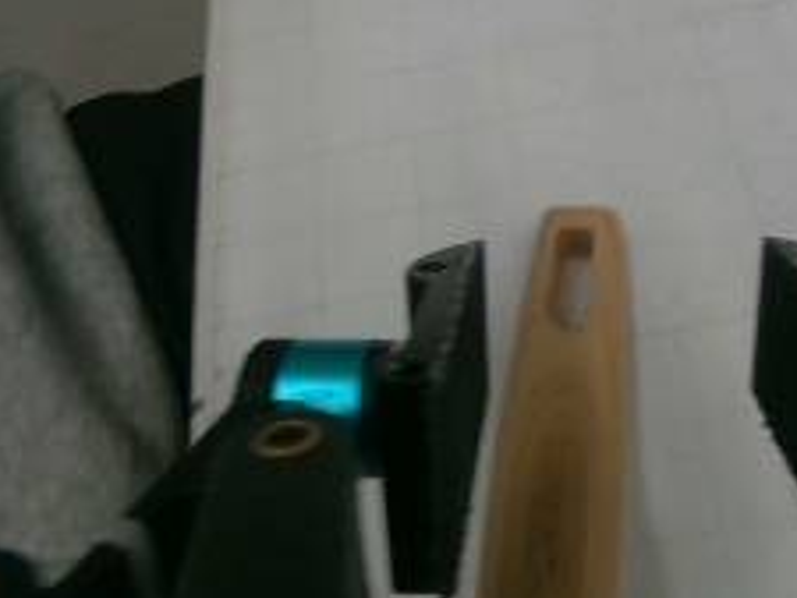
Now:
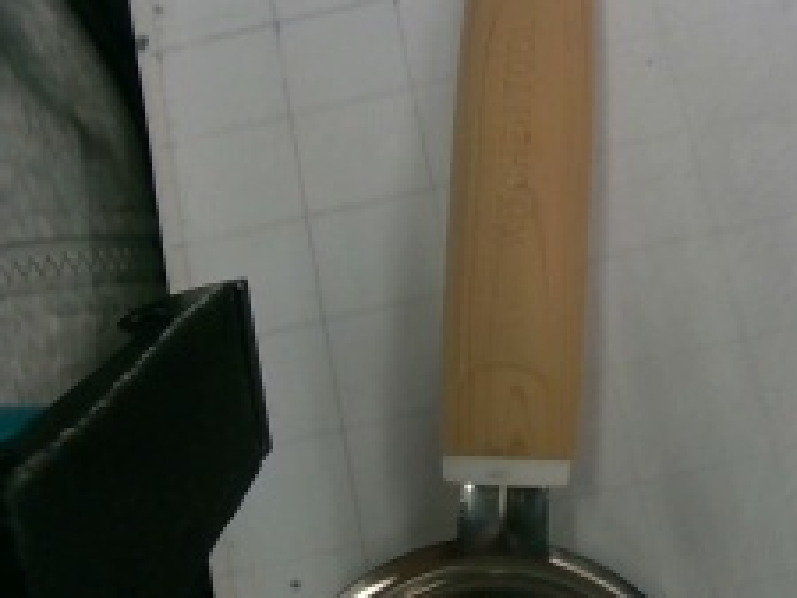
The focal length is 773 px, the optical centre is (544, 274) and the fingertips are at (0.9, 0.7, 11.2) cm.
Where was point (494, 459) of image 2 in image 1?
out of view
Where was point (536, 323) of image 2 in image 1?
out of view
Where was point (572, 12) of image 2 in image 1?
[604, 419]
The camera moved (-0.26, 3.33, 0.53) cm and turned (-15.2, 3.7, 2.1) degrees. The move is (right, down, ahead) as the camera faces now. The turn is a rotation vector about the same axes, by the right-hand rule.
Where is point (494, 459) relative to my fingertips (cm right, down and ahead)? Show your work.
Match in image 1: out of view, so can't triangulate
Estimated depth ≈ 11.9 cm
Right of the camera = (x - centre x) · depth / focal length = (494 - 544) · 11.9 / 773 = -0.8 cm
Down from the camera = (y - centre y) · depth / focal length = (459 - 274) · 11.9 / 773 = 2.8 cm
Offset = (right, down, depth) - fingertips = (-0.8, 2.8, 11.9) - (0.9, 0.7, 11.2) = (-1.7, 2.1, 0.7) cm
Between the fingers? no
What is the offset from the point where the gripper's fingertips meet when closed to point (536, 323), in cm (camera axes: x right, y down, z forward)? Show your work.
Match in image 1: out of view, so can't triangulate
Estimated depth ≈ 12.2 cm
Right of the camera = (x - centre x) · depth / focal length = (536 - 544) · 12.2 / 773 = -0.1 cm
Down from the camera = (y - centre y) · depth / focal length = (323 - 274) · 12.2 / 773 = 0.8 cm
Offset = (right, down, depth) - fingertips = (-0.1, 0.8, 12.2) - (0.9, 0.7, 11.2) = (-1.0, 0.1, 1.0) cm
Between the fingers? maybe
